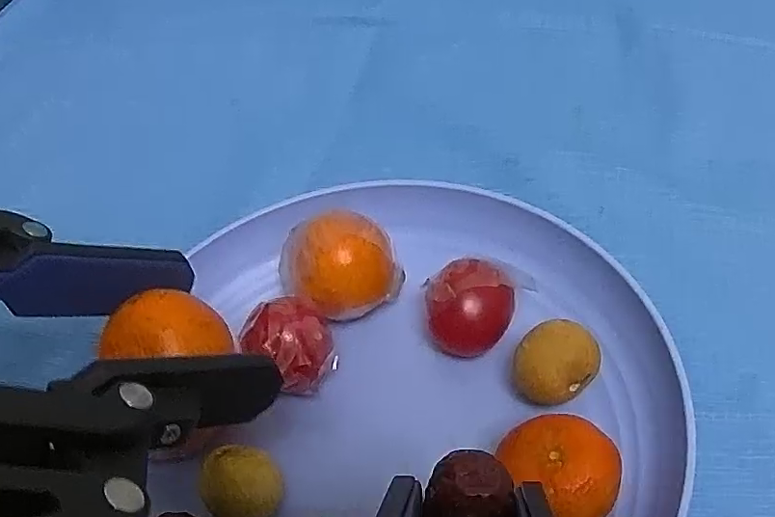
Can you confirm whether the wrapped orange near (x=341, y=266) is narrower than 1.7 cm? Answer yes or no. no
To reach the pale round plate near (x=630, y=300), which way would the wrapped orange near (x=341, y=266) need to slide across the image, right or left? right
